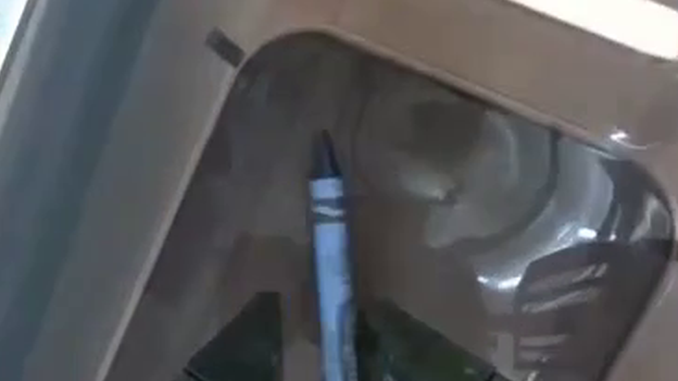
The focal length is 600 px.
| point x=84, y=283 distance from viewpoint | 0.17 m |
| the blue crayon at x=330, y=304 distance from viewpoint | 0.15 m |
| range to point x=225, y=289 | 0.17 m |
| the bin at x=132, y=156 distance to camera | 0.17 m |
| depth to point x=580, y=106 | 0.16 m |
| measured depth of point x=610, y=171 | 0.16 m |
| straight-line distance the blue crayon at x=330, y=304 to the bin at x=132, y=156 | 0.07 m |
